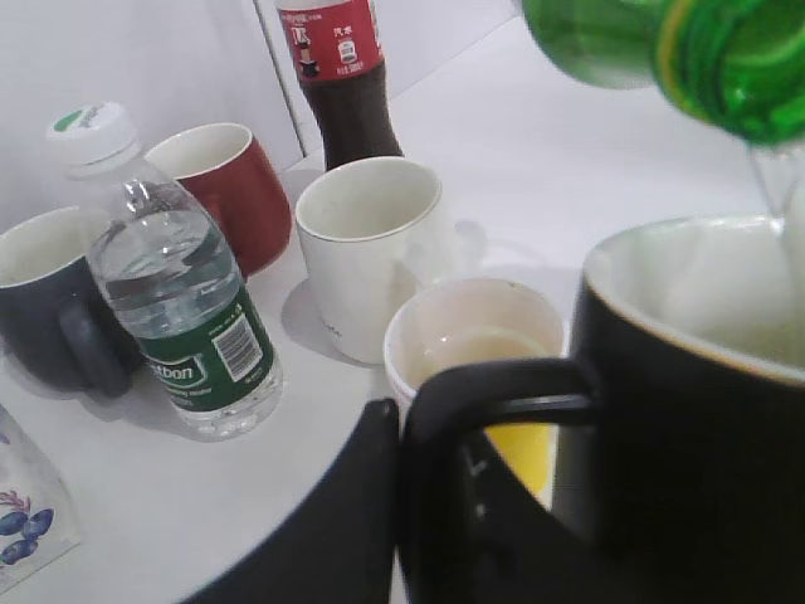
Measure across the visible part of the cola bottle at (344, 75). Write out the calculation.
Physical span: about 5.8 cm
Edges: (300, 86), (384, 67)
Span in the image = sqrt((384 - 300)^2 + (86 - 67)^2) = 86 px
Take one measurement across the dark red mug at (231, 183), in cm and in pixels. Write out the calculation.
Physical span: about 11.4 cm
Edges: (188, 131), (285, 248)
Span in the image = sqrt((285 - 188)^2 + (248 - 131)^2) = 152 px
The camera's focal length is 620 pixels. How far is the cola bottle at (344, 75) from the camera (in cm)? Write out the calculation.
Distance = focal length * physical span / span in the image = 620 * 5.8 / 86 = 41.8 cm
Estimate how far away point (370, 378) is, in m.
0.350
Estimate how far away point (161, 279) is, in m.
0.271
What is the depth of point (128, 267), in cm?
26.8
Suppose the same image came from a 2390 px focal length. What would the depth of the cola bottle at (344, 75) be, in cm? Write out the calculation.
Distance = focal length * physical span / span in the image = 2390 * 5.8 / 86 = 161.2 cm
